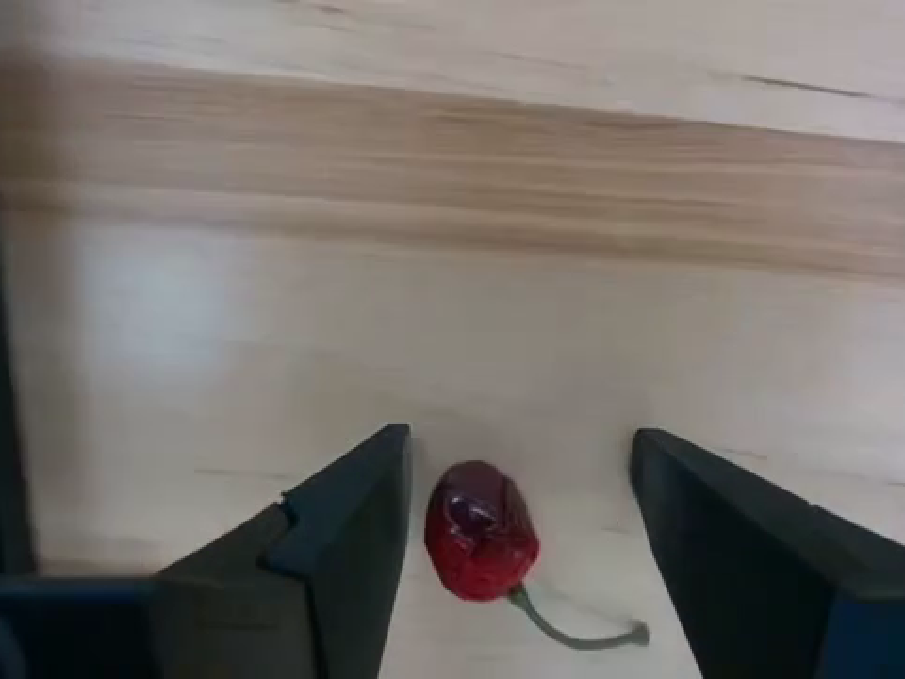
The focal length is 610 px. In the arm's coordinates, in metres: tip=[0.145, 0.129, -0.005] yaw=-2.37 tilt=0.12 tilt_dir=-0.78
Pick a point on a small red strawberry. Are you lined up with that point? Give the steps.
Small red strawberry: at (479, 532)
Going straight down, the gripper lands at: (525, 443)
Error right in the picture: about -0.008 m
Error up in the picture: about -0.011 m
Picture right, in the arm's axes = (cos(yaw), sin(yaw)) = (cos(-2.37), sin(-2.37)) = (-0.717, -0.697)
Picture up, in the arm's axes = (-sin(yaw), cos(yaw)) = (0.697, -0.717)
Move = error right * picture right + error up * picture up = -0.008 * (-0.717, -0.697) + (-0.011) * (0.697, -0.717) = (-0.002, 0.013) m
New position = tip + move = (0.145, 0.129) + (-0.002, 0.013) = (0.143, 0.142) m
Distance to move = sqrt((-0.002)^2 + 0.013^2) = 0.013 m
Lined up (within 0.02 m)? 0.013 < 0.02, so yes
